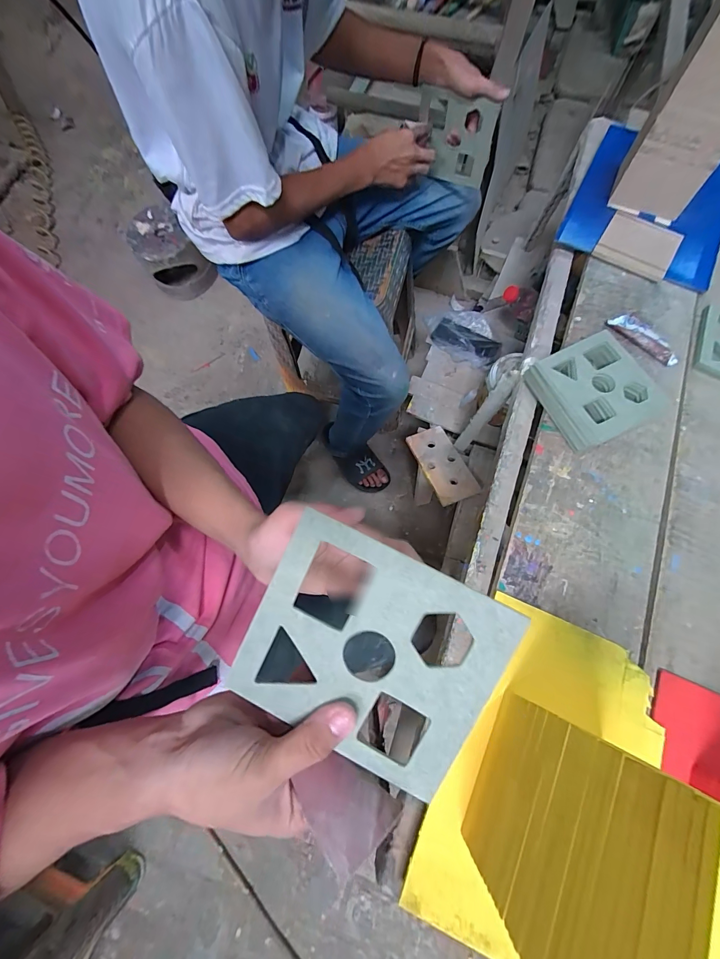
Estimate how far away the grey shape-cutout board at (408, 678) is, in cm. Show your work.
Endpoints: (264, 595), (482, 711)
True span ≈ 13.9 cm
Span in pixels = √((482 − 264)² + (711 − 595)²) = 247 px
Focal length ≈ 360 px
Depth = focal length × true span ÷ span in pixels = 360 × 13.9 ÷ 247 = 20.3 cm
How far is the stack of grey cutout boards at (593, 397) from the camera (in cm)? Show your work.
Endpoints: (563, 348), (623, 433)
True span ≈ 14.5 cm
Span in pixels = √((623 − 563)² + (433 − 348)²) = 104 px
Depth = focal length × true span ÷ span in pixels = 360 × 14.5 ÷ 104 = 50.2 cm
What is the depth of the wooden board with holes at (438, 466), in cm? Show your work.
Endpoints: (420, 428), (463, 500)
True span ≈ 18.7 cm
Span in pixels = √((463 − 420)² + (500 − 428)²) = 84 px
Depth = focal length × true span ÷ span in pixels = 360 × 18.7 ÷ 84 = 80.1 cm
